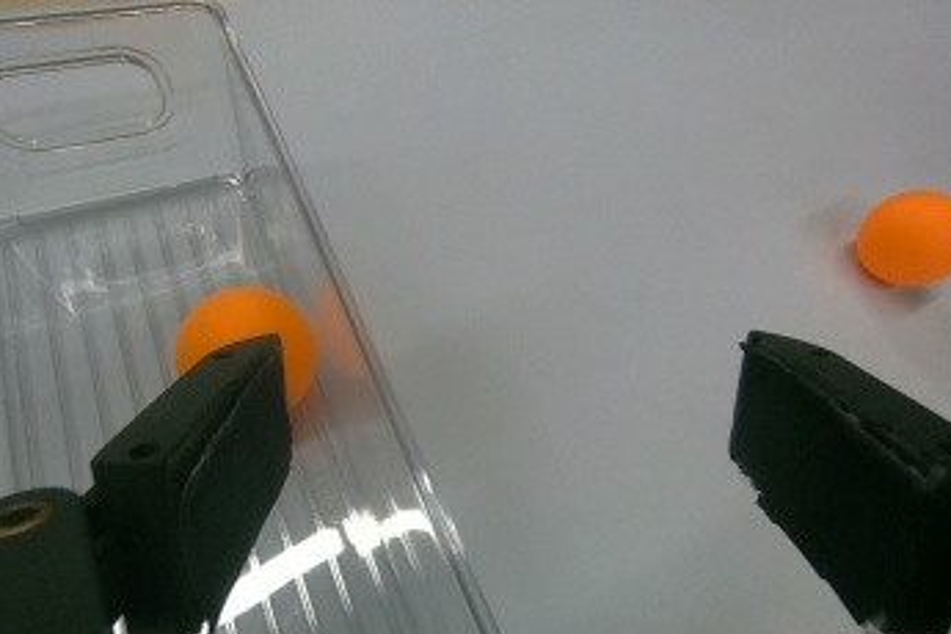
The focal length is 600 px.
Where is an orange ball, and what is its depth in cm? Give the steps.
Position in the image: (916, 235)
Opposite edges: (916, 191), (916, 285)
Span in the image = 285 − 191 = 94 px
Physical span ≈ 3.8 cm
Distance from the camera = focal length × physical span / span in the image = 600 × 3.8 / 94 = 24.3 cm
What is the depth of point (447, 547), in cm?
18.2
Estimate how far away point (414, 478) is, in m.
0.191
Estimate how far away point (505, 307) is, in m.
0.231
